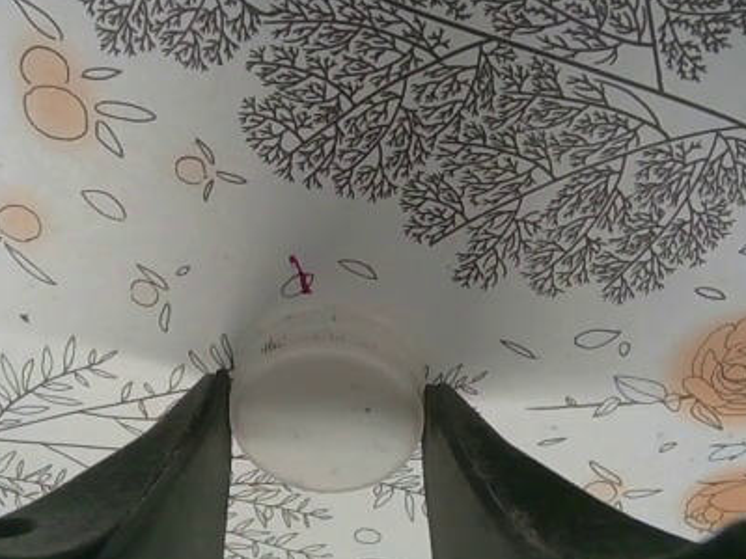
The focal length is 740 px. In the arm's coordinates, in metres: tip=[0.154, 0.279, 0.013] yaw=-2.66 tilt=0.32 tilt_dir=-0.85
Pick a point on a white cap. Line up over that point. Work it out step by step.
White cap: pixel (321, 381)
Going straight down, the gripper lands at: (330, 395)
Error right in the image ≈ 0.000 m
Error up in the image ≈ 0.013 m
Image right, in the arm's axes = (cos(yaw), sin(yaw)) = (cos(-2.66), sin(-2.66)) = (-0.886, -0.463)
Image up, in the arm's axes = (-sin(yaw), cos(yaw)) = (0.463, -0.886)
Move = error right · image right + error up · image up = 0.000 · (-0.886, -0.463) + 0.013 · (0.463, -0.886) = (0.006, -0.012) m
Target = tip + move = (0.154, 0.279) + (0.006, -0.012) = (0.160, 0.267) m
Distance to move = √(0.006² + (-0.012)²) = 0.013 m
Lined up before the move (within 0.02 m)? 0.013 < 0.02, so yes
